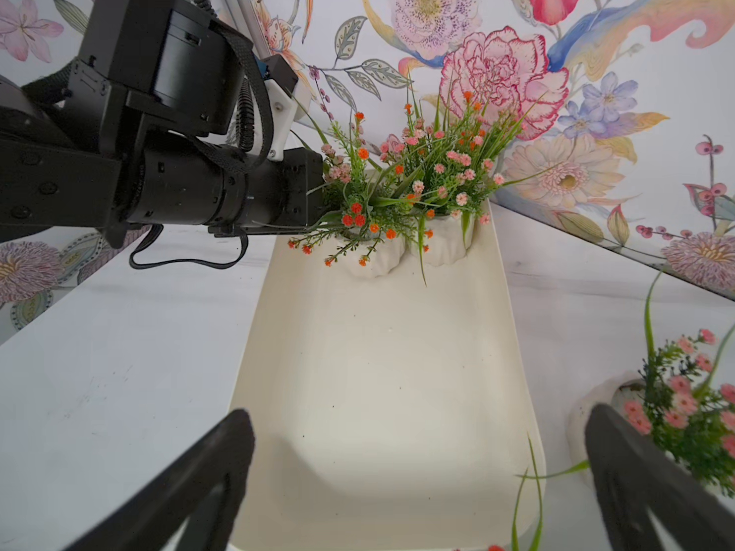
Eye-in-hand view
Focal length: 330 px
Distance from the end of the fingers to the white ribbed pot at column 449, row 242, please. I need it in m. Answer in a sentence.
The distance separating the white ribbed pot at column 449, row 242 from the fingertips is 0.309 m.

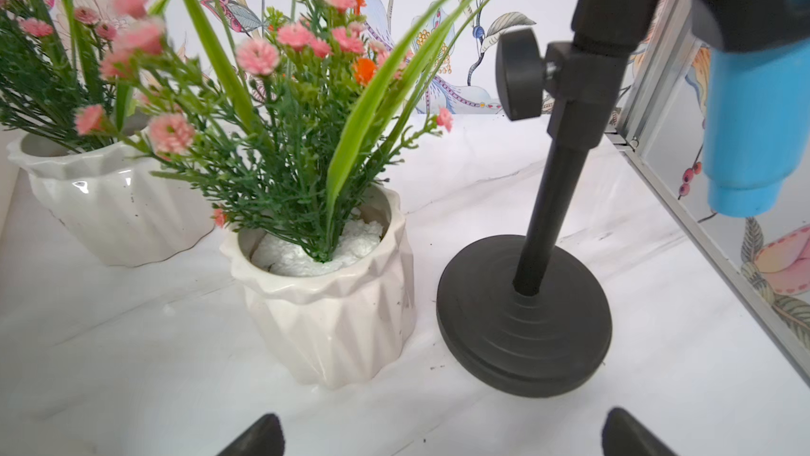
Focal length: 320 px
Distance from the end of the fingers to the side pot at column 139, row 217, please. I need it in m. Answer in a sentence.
The distance separating the side pot at column 139, row 217 from the fingertips is 0.247 m.

